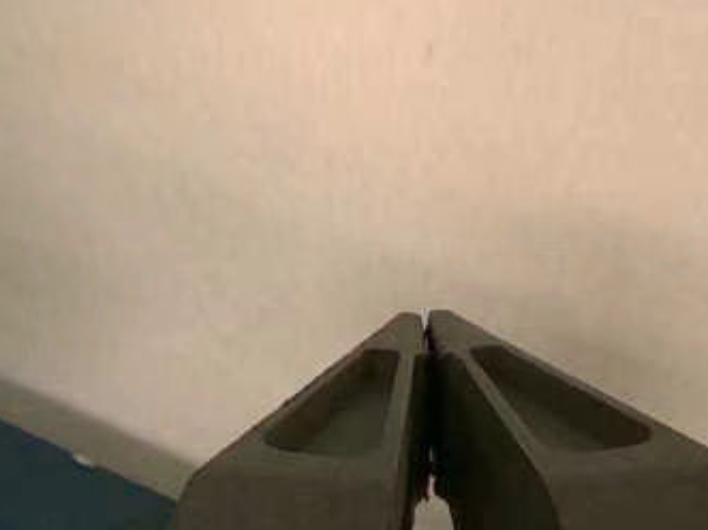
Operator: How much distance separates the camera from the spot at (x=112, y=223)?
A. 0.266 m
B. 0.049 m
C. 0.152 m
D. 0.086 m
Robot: A. 0.266 m
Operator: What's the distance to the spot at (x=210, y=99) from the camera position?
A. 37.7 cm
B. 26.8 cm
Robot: B. 26.8 cm
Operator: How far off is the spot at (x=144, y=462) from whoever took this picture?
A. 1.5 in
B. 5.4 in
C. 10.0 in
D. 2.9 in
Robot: C. 10.0 in
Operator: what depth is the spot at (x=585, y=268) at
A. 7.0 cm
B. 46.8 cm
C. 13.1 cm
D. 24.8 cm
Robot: D. 24.8 cm
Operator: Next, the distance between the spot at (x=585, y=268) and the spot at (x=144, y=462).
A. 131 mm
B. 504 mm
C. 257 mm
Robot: A. 131 mm
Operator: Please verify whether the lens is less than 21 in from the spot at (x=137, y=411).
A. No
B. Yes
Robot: B. Yes
